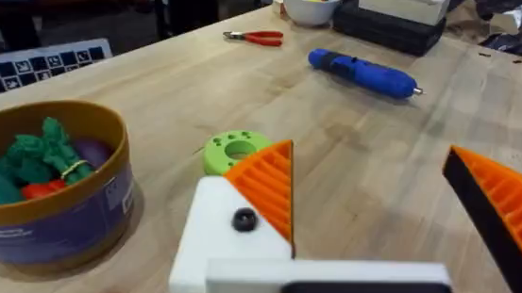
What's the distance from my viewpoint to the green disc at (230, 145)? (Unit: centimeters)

Approx. 42.6 centimeters.

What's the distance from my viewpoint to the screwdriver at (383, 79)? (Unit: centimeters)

Approx. 57.8 centimeters.

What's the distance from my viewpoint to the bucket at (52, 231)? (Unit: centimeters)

Approx. 25.2 centimeters.

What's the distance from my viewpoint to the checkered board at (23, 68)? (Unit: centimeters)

Approx. 129.5 centimeters.

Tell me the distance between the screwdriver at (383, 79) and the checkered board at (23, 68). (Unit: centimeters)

Approx. 137.4 centimeters.

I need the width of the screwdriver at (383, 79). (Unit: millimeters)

Approx. 44 millimeters.

